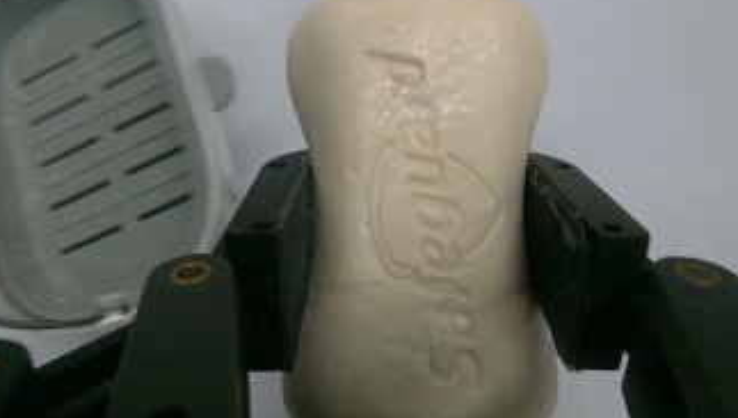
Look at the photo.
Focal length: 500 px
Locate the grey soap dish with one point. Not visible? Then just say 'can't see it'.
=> (69,135)
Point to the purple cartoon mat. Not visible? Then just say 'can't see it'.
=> can't see it
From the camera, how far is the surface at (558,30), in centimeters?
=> 21.8 cm.
